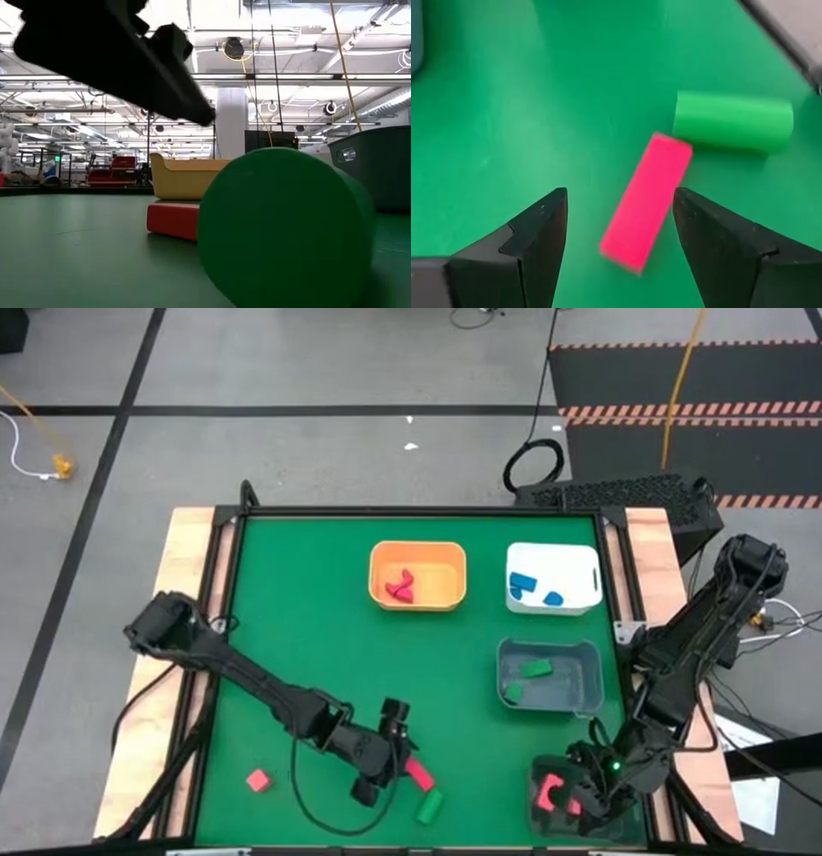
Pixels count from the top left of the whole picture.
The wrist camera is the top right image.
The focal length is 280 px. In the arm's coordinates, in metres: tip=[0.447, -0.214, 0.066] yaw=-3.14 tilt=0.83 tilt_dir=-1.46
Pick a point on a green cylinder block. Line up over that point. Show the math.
Green cylinder block: pixel (733, 122)
Going straight down, the gripper lands at: (626, 227)
Error right in the picture ≈ 0.059 m
Error up in the picture ≈ 0.050 m
Picture right, in the arm's axes = (cos(yaw), sin(yaw)) = (cos(-3.14), sin(-3.14)) = (-1.000, -0.002)
Picture up, in the arm's axes = (-sin(yaw), cos(yaw)) = (0.002, -1.000)
Move = error right × picture right + error up × picture up = 0.059 × (-1.000, -0.002) + 0.050 × (0.002, -1.000) = (-0.059, -0.050) m
Target = tip + move = (0.447, -0.214) + (-0.059, -0.050) = (0.388, -0.264) m
Distance to move = √((-0.059)² + (-0.050)²) = 0.077 m
Lined up already (within 0.02 m)? 0.077 ≥ 0.02, so no
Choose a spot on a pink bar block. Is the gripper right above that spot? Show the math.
Pink bar block: pixel (647, 203)
Going straight down, the gripper lands at: (626, 227)
Error right in the picture ≈ 0.011 m
Error up in the picture ≈ 0.012 m
Picture right, in the arm's axes = (cos(yaw), sin(yaw)) = (cos(-3.14), sin(-3.14)) = (-1.000, -0.002)
Picture up, in the arm's axes = (-sin(yaw), cos(yaw)) = (0.002, -1.000)
Move = error right × picture right + error up × picture up = 0.011 × (-1.000, -0.002) + 0.012 × (0.002, -1.000) = (-0.011, -0.012) m
Target = tip + move = (0.447, -0.214) + (-0.011, -0.012) = (0.436, -0.226) m
Distance to move = √((-0.011)² + (-0.012)²) = 0.016 m
Lined up (within 0.02 m)? 0.016 < 0.02, so yes
